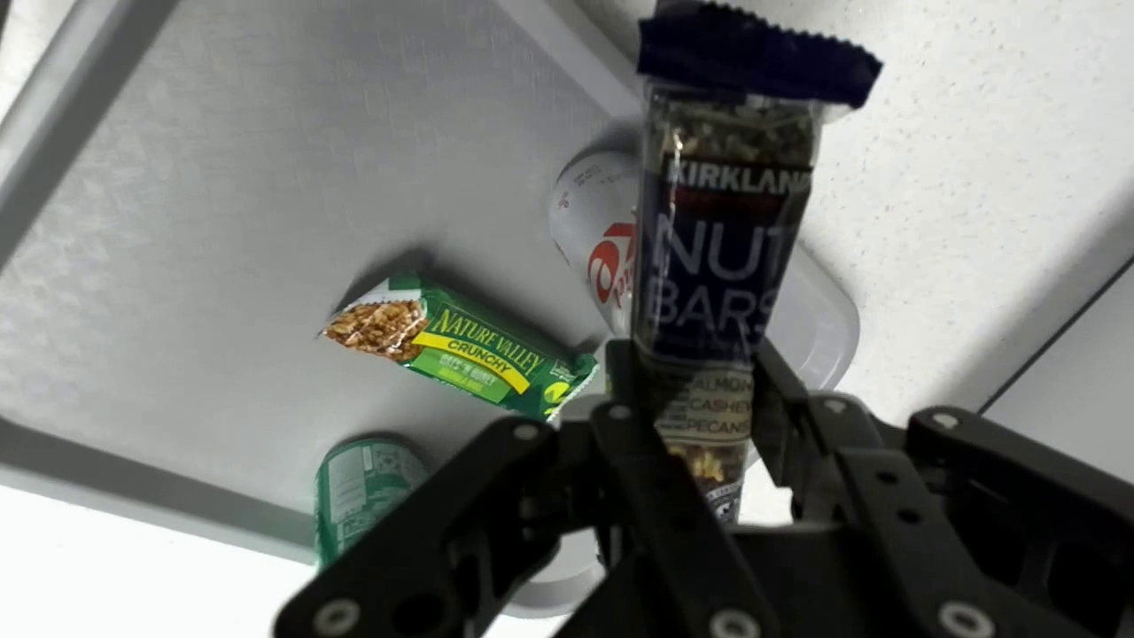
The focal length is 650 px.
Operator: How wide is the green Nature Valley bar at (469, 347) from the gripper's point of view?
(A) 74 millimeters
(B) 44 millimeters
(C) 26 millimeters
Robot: B
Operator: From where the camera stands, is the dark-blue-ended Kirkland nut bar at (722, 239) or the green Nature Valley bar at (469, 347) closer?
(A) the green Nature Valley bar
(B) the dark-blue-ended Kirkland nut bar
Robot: B
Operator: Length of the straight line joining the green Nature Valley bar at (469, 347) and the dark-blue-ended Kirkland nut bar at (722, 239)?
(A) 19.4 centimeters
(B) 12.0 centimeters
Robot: A
